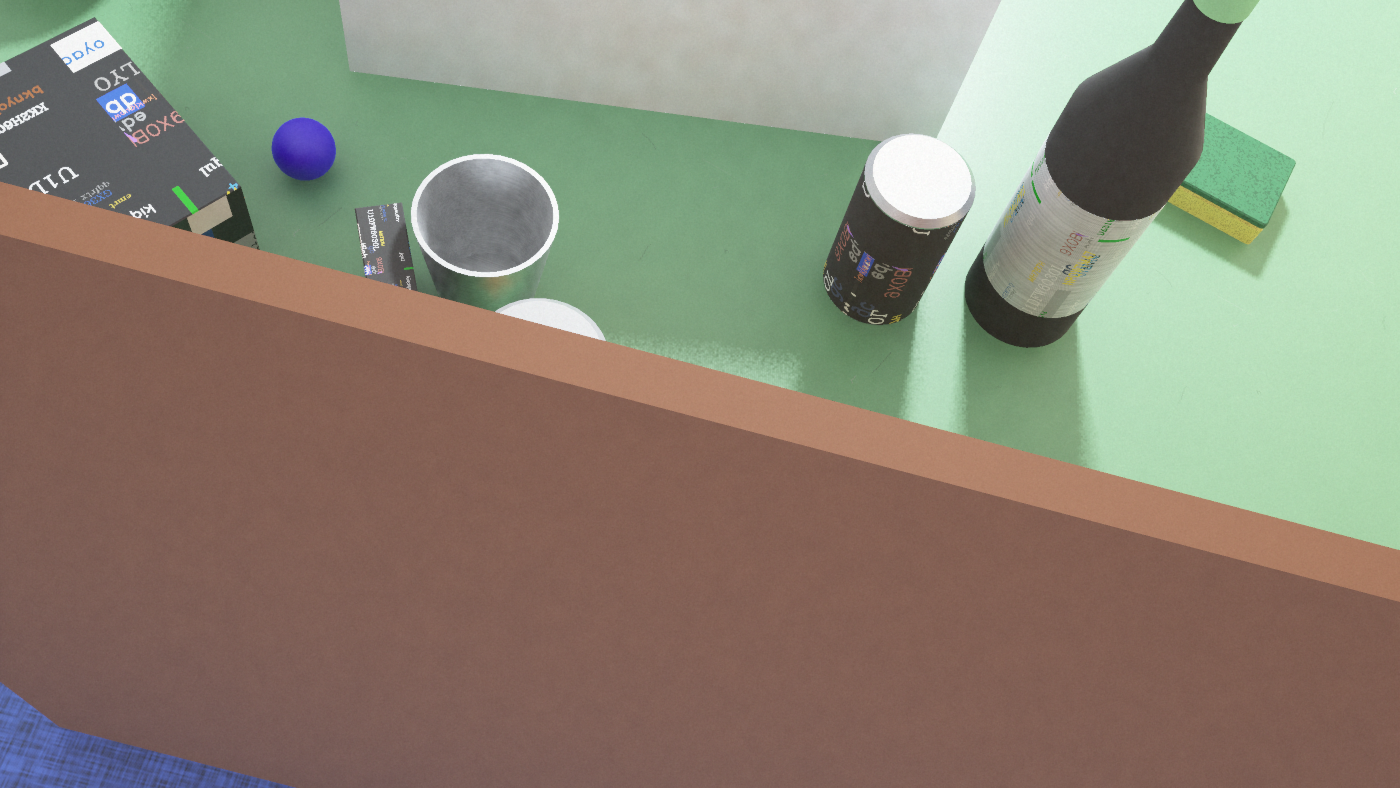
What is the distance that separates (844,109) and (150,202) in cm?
44.1

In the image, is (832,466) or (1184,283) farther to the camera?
(1184,283)

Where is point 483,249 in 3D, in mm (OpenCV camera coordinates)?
(-136, -91, 856)

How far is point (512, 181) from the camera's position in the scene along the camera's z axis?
803 millimetres

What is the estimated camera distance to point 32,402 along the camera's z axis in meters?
0.610

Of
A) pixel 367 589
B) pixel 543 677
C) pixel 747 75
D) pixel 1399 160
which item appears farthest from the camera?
pixel 1399 160

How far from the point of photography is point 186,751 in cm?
142.2

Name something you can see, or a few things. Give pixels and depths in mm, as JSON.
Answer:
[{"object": "cup", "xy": [485, 229], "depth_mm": 841}, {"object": "ball", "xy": [303, 149], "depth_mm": 839}]

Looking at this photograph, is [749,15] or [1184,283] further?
[1184,283]

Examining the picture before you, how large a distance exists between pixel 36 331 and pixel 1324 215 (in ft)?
2.730

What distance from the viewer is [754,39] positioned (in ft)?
2.823

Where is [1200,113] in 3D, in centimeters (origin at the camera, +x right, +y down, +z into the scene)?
(25.8, -14.5, 70.3)

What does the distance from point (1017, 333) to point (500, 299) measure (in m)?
0.330

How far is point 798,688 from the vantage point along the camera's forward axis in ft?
2.407

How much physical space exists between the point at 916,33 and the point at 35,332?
54.0 centimetres

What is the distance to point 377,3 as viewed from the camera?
852 mm

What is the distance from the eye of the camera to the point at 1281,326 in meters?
0.920

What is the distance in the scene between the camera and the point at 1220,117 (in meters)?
0.995
